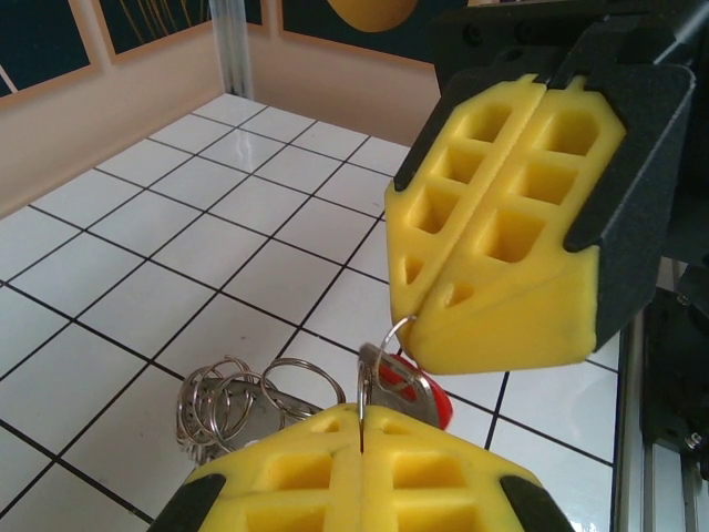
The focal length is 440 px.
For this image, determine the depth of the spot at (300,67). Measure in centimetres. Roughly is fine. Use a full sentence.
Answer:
From where the picture was taken, the spot at (300,67) is about 78 cm away.
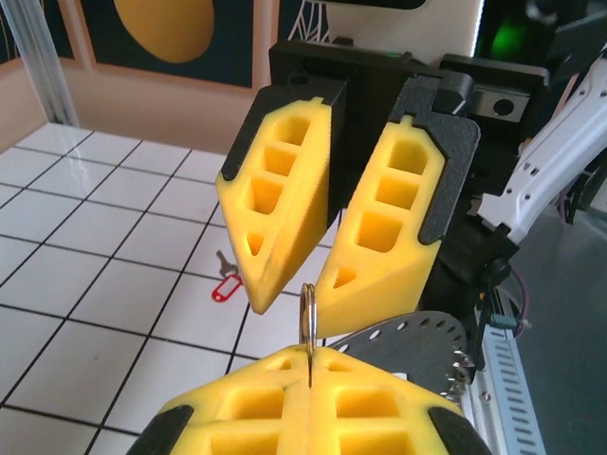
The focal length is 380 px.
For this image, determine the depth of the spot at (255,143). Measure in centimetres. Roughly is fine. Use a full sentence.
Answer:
From where the picture was taken, the spot at (255,143) is about 12 cm away.
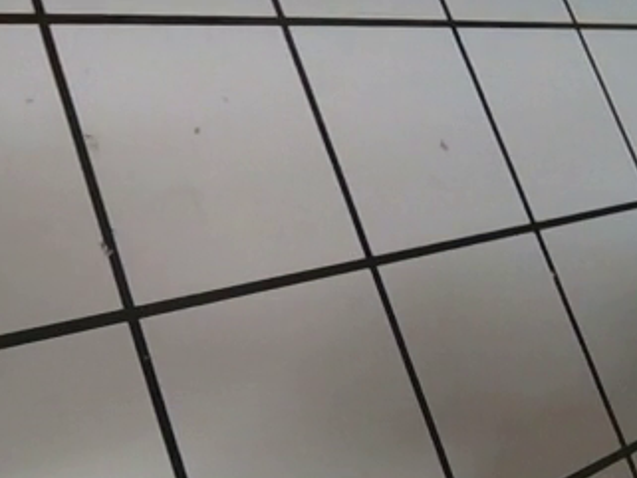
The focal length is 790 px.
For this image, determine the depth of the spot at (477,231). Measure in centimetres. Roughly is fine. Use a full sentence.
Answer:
From where the picture was taken, the spot at (477,231) is about 33 cm away.
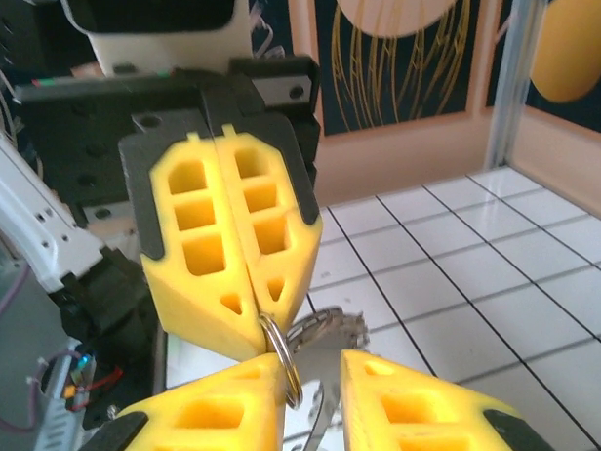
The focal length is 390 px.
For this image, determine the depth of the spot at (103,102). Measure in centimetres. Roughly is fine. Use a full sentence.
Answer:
From where the picture was taken, the spot at (103,102) is about 12 cm away.
